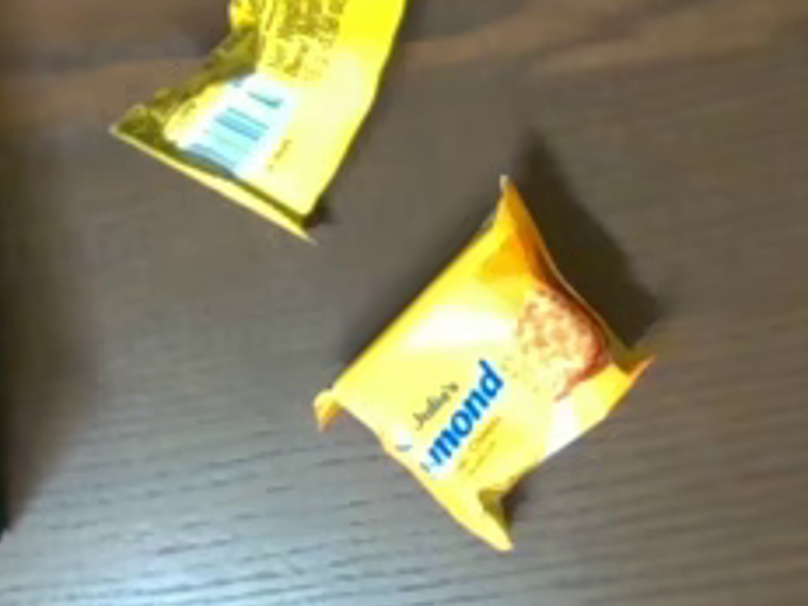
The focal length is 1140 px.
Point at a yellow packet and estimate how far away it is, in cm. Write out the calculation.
Location: (494, 373)
Endpoints: (417, 305), (570, 439)
Span in the image = √((570 − 417)² + (439 − 305)²) = 203 px
True span ≈ 4.9 cm
Distance from the camera = focal length × true span ÷ span in the image = 1140 × 4.9 ÷ 203 = 27.5 cm
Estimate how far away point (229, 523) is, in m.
0.308
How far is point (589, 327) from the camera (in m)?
0.274
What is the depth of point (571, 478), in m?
0.305
